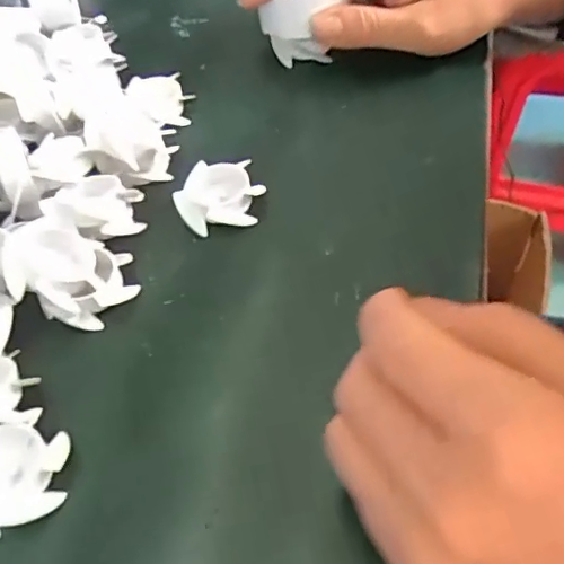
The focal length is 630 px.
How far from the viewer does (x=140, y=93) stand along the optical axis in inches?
13.24

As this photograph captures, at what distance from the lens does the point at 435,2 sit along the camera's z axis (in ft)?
1.06

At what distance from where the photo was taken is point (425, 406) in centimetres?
15.7

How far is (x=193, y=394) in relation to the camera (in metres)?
0.24

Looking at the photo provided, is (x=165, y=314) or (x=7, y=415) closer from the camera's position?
(x=7, y=415)

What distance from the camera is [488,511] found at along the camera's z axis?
14.5cm

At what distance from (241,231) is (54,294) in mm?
85

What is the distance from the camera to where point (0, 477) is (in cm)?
21.9

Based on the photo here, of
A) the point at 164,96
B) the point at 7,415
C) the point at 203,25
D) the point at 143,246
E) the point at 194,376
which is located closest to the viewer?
the point at 7,415

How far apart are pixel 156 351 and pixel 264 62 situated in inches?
7.59

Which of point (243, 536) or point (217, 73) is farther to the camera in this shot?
point (217, 73)

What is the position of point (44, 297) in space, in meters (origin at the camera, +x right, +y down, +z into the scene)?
(-0.096, 0.006, 0.251)

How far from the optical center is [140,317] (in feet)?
0.86

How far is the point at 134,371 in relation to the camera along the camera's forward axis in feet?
0.81

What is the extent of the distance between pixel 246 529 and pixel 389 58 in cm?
25.2

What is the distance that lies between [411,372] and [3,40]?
309 mm

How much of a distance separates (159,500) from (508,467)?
0.12m

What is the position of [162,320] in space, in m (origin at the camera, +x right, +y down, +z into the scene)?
(-0.050, 0.016, 0.261)

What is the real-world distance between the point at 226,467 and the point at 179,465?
0.054 ft

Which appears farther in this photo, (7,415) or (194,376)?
(194,376)

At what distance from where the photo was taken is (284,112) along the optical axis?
0.34m

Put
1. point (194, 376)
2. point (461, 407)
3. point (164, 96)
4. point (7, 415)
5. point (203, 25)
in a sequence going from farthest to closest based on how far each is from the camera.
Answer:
point (203, 25)
point (164, 96)
point (194, 376)
point (7, 415)
point (461, 407)

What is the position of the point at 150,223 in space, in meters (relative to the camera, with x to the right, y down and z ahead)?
(-0.062, -0.027, 0.293)
